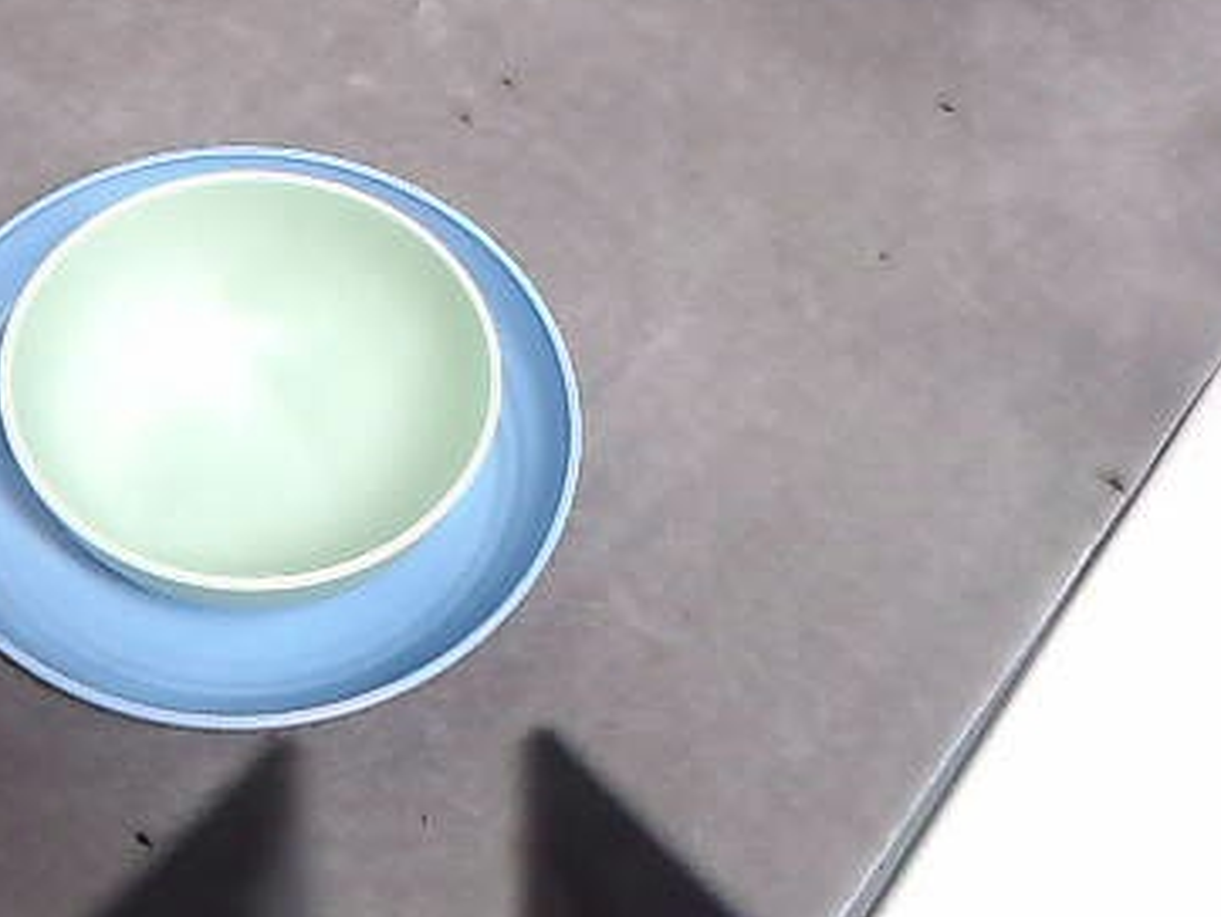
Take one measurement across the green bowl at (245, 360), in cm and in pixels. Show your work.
True span ~ 14.4 cm
Opposite edges: (1, 384), (498, 384)
Apparent span = 498 - 1 = 497 px
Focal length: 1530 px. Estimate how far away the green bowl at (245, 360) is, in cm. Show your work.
Depth = focal length * true span / apparent span = 1530 * 14.4 / 497 = 44.3 cm
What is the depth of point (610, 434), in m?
0.488
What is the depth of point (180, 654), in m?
0.430
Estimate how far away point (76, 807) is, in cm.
41.1
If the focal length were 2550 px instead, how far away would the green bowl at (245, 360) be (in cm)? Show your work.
Depth = focal length * true span / apparent span = 2550 * 14.4 / 497 = 73.9 cm
